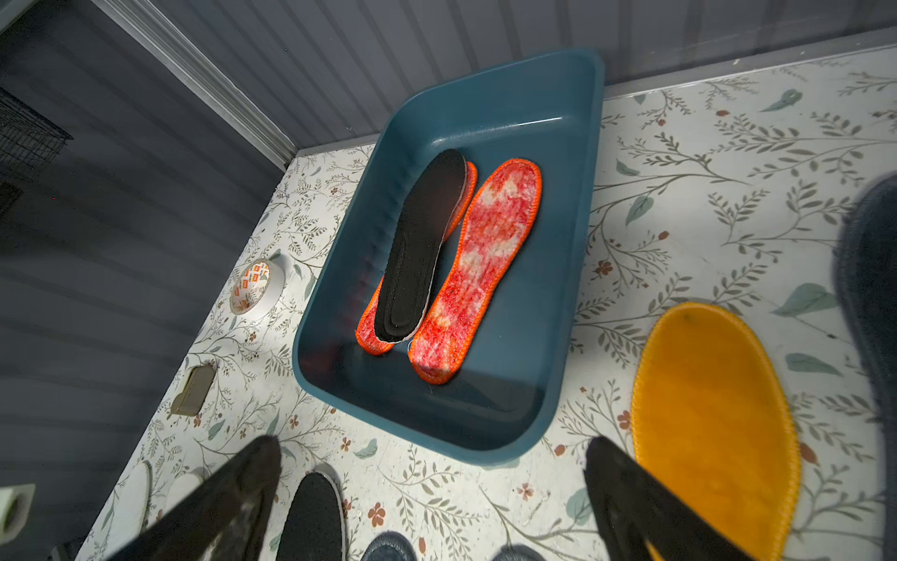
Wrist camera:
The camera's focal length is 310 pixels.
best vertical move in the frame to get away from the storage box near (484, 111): down
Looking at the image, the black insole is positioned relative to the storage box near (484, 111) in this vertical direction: down.
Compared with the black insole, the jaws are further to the right in the image.
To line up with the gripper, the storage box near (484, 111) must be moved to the left in this image.
